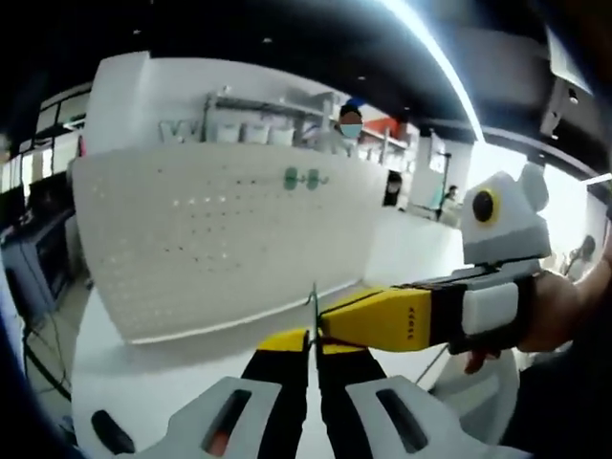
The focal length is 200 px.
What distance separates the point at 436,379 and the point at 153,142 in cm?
307.4

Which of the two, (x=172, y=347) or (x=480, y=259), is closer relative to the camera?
(x=480, y=259)

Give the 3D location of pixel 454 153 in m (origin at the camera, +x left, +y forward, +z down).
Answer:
(-3.763, 3.967, -2.065)

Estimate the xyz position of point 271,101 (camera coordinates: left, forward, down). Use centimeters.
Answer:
(45.8, 204.2, -157.7)

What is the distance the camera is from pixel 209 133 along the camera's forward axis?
5.901ft

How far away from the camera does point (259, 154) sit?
32.0 centimetres

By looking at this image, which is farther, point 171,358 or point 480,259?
point 171,358

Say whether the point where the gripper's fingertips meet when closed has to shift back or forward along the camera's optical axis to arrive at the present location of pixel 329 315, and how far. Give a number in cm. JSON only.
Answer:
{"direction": "back", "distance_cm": 3.9}

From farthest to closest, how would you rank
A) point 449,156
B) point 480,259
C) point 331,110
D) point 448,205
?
point 448,205 > point 331,110 > point 449,156 > point 480,259

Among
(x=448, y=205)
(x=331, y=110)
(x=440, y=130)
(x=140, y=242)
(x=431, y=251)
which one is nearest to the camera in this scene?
(x=140, y=242)

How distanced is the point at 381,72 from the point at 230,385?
3621 millimetres

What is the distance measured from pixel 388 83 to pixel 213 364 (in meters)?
3.946

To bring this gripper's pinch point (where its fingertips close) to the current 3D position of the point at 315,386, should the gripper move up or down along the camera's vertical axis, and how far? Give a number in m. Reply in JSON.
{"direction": "down", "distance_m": 0.225}

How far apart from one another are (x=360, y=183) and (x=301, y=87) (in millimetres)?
3154

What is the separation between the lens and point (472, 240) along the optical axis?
0.120 m

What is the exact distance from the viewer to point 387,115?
3794 mm

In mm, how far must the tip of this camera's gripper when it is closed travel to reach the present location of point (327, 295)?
465

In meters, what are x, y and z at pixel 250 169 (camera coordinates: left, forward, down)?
(0.099, 0.320, -0.107)

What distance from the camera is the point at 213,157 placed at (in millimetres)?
275

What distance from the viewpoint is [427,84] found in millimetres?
2288

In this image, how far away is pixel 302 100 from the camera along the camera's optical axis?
2.812 meters

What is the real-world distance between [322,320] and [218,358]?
358 millimetres

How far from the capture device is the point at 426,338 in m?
0.067

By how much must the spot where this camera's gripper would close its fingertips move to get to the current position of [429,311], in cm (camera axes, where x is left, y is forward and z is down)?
(-5.3, -5.5, -1.8)

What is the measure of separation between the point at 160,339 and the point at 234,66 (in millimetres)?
3167

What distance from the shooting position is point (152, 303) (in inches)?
10.96
